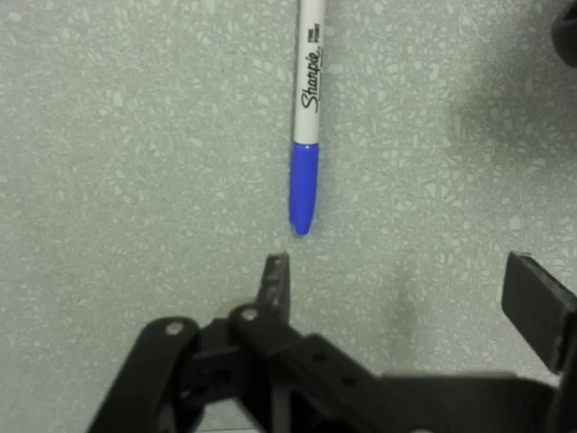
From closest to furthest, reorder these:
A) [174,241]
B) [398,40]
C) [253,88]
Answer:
1. [398,40]
2. [253,88]
3. [174,241]

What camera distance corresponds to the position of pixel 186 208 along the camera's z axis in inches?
10.00

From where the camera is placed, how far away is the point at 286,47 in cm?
20.8

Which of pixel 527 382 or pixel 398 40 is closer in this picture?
pixel 527 382

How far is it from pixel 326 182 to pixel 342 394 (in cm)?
16.0

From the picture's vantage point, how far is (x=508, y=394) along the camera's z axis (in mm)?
88

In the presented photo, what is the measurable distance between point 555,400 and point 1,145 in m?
0.285

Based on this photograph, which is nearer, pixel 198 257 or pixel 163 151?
pixel 163 151

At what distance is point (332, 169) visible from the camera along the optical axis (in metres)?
0.229

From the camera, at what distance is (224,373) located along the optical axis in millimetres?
115

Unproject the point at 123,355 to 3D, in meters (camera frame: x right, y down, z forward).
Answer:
(-0.114, 0.096, 0.312)

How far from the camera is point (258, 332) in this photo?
111 millimetres

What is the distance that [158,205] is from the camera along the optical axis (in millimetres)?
256

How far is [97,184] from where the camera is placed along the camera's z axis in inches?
10.12

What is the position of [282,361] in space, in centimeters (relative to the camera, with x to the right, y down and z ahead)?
(-0.1, 3.0, 9.3)

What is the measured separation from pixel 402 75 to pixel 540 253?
12.0 cm

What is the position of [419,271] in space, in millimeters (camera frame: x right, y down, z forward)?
(74, 31, 245)

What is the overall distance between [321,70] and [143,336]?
0.489ft

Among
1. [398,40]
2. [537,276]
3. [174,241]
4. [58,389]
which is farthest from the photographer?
[58,389]

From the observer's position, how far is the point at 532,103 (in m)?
0.199

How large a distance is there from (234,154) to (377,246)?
0.304ft

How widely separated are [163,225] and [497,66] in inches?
7.64

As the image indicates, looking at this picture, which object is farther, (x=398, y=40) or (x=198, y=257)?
(x=198, y=257)
